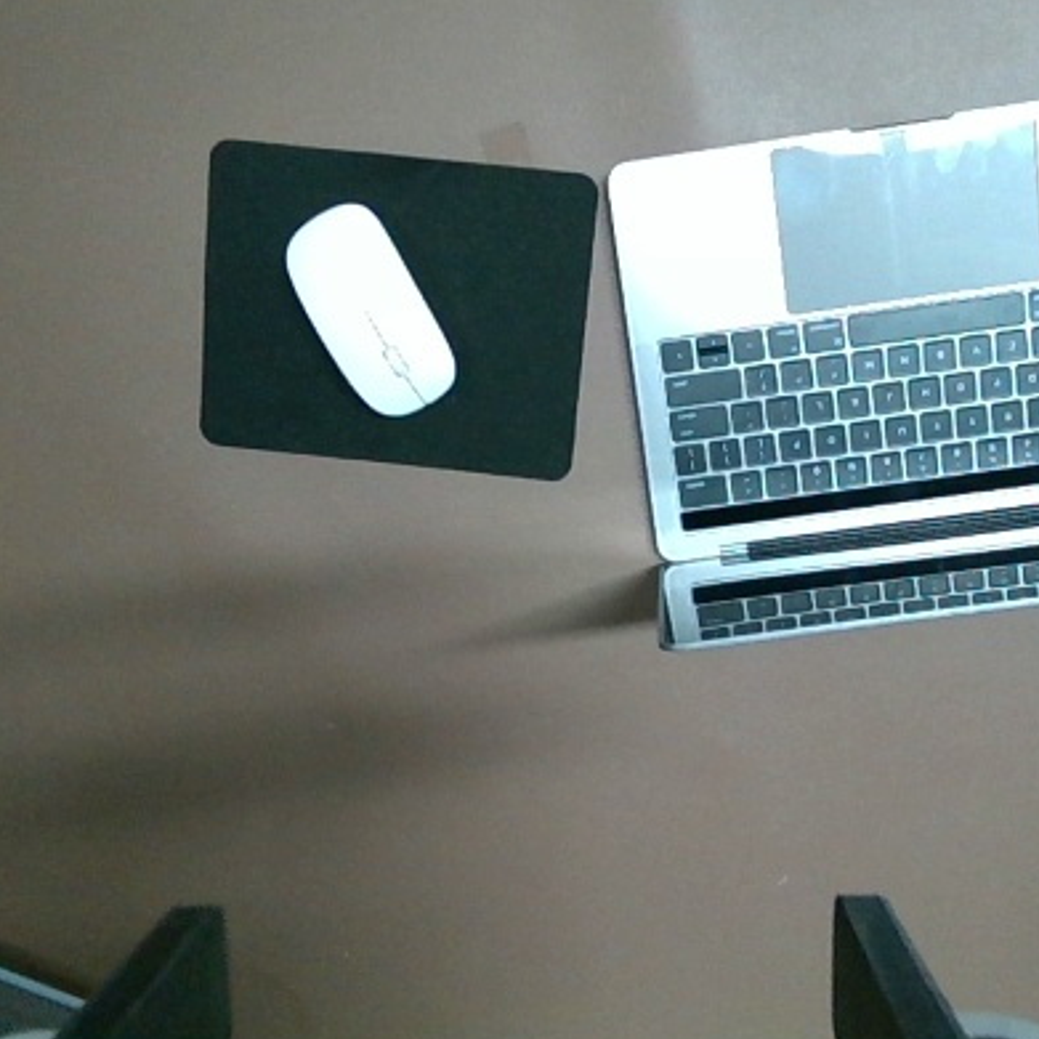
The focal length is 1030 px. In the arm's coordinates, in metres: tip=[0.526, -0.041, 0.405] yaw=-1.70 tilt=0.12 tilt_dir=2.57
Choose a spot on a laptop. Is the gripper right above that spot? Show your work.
Laptop: at (920, 344)
Spot straight below the gripper: (621, 500)
Gap right in the picture ≈ 0.159 m
Gap up in the picture ≈ 0.082 m
Picture right, in the arm's axes = (cos(yaw), sin(yaw)) = (cos(-1.70), sin(-1.70)) = (-0.129, -0.992)
Picture up, in the arm's axes = (-sin(yaw), cos(yaw)) = (0.992, -0.129)
Move = gap right * picture right + gap up * picture up = 0.159 * (-0.129, -0.992) + 0.082 * (0.992, -0.129) = (0.061, -0.168) m
Target = tip + move = (0.526, -0.041) + (0.061, -0.168) = (0.587, -0.209) m
Length of the move = sqrt(0.061^2 + (-0.168)^2) = 0.179 m
Lined up (within 0.02 m)? 0.179 >= 0.02, so no
